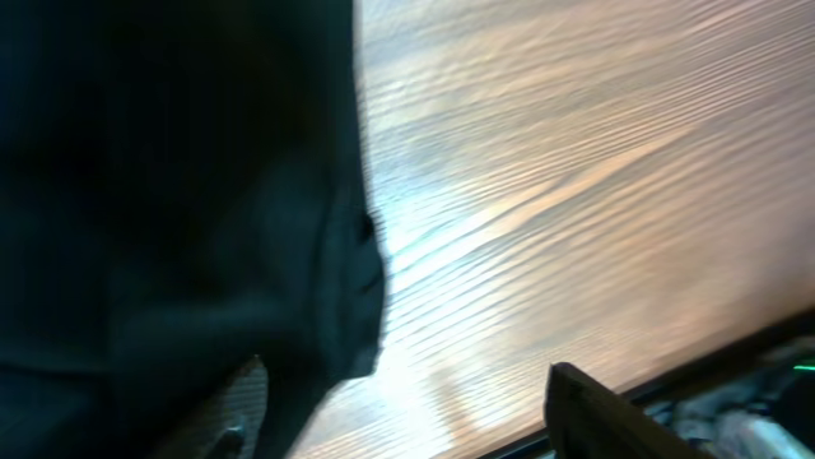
With respect to the fingers, the black cloth at (x=191, y=260) is located on the left.
The fingertips would draw even with the black cloth at (x=191, y=260) after a forward move of 2.7 in.
